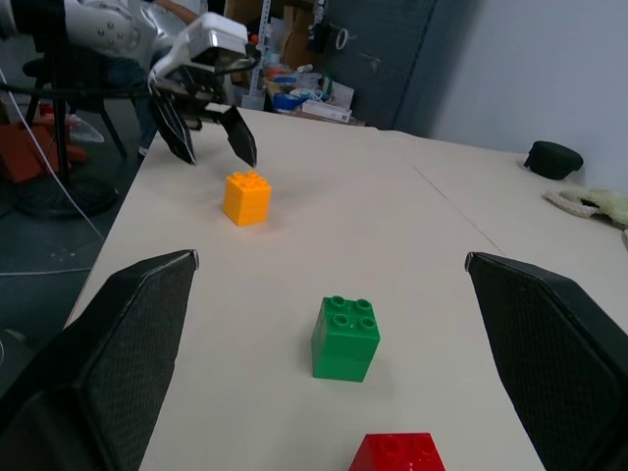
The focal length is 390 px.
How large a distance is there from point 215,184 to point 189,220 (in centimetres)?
7.7

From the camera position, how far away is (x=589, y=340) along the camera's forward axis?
0.199 feet

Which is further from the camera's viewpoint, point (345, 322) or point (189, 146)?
point (189, 146)

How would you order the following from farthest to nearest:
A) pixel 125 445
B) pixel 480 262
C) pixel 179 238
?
pixel 179 238 > pixel 480 262 > pixel 125 445

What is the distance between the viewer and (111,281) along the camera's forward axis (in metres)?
0.072

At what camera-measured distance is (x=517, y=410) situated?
0.078 metres

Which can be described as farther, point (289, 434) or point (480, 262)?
point (289, 434)

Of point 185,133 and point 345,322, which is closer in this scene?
point 345,322

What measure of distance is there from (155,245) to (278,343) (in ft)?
0.438

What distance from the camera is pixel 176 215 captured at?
0.352m

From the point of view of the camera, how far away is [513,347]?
0.259 ft

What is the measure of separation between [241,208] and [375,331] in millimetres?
180

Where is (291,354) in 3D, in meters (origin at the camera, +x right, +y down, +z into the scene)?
(-0.011, 0.077, 0.242)

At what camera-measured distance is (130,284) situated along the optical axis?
7.1 centimetres

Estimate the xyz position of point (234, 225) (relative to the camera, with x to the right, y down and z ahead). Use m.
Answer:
(-0.069, -0.005, 0.360)

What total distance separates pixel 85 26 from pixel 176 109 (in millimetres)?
112

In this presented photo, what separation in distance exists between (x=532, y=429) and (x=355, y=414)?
15.6 centimetres

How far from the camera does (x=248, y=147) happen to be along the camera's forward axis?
418mm

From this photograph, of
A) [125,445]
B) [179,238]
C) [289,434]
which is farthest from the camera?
[179,238]

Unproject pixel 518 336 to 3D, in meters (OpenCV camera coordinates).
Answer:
(0.042, 0.021, 0.077)

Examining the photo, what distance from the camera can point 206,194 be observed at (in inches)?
15.51

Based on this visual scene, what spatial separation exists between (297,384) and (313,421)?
24 millimetres

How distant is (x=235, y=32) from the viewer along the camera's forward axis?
34.1cm
